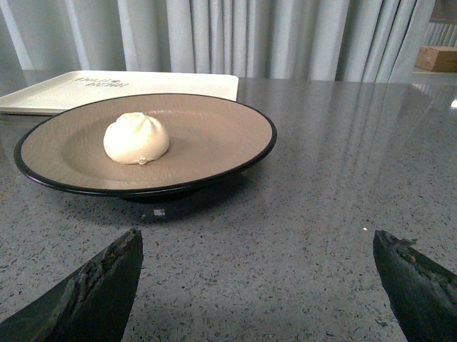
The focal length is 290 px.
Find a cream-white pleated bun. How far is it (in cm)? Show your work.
Position in the image: (136, 138)
Edges: (104, 137), (169, 139)
Apparent size = sqrt((169 - 104)**2 + (139 - 137)**2) = 65 px
Real size ~ 5.7 cm
Distance = focal length * real size / apparent size = 290 * 5.7 / 65 = 25.4 cm
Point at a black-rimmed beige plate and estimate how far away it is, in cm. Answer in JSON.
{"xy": [213, 135], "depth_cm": 30.6}
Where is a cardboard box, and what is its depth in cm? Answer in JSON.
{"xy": [437, 58], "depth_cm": 71.5}
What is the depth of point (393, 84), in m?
0.655
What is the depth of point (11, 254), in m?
0.191
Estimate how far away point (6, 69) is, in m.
0.733
